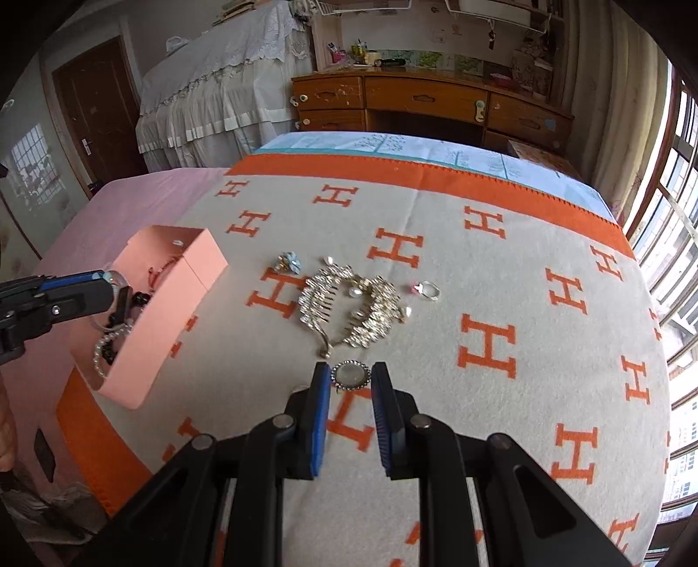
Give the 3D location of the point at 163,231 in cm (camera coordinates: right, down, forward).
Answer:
(-20.8, -7.7, 23.7)

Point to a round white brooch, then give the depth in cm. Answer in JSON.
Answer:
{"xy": [350, 375], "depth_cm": 11.7}

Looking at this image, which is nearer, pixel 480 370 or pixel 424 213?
pixel 480 370

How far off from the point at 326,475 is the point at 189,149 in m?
1.80

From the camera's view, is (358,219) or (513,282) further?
(358,219)

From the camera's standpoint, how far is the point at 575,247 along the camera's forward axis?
0.726ft

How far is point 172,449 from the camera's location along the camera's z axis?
144 mm

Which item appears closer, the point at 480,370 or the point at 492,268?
the point at 480,370

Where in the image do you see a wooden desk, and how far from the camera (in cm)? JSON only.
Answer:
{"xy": [428, 105], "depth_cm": 78.7}

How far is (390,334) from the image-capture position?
187 mm

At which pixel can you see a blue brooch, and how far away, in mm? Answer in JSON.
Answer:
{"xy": [288, 263], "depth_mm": 225}

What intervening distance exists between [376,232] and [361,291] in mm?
76

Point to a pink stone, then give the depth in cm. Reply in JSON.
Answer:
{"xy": [425, 290], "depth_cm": 20.6}

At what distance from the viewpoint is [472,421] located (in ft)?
0.47

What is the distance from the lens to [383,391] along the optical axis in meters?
0.10

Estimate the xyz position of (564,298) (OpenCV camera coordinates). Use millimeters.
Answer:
(197, -2, 186)

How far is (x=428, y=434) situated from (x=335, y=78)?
47.72 inches

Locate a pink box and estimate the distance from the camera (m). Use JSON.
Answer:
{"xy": [183, 297], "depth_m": 0.202}

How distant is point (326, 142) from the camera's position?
1.366 ft

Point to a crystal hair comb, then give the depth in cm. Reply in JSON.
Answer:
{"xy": [349, 308], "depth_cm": 20.2}

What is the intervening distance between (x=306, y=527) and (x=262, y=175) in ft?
1.38

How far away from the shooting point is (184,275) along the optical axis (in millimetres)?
197

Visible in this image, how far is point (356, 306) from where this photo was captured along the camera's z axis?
0.20 m
